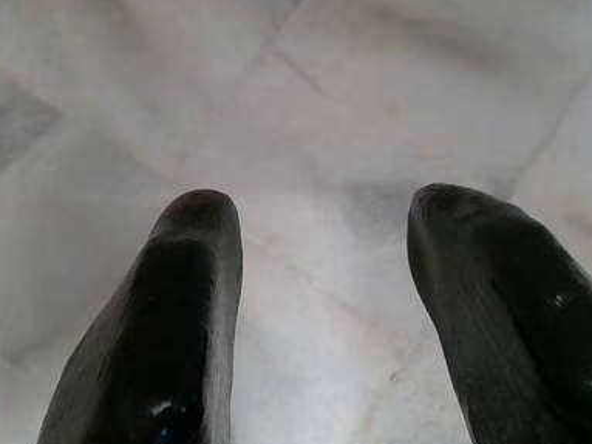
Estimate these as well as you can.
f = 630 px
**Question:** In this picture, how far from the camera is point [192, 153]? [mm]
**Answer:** 683 mm

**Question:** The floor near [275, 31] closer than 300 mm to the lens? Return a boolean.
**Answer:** false

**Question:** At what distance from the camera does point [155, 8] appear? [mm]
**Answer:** 699 mm

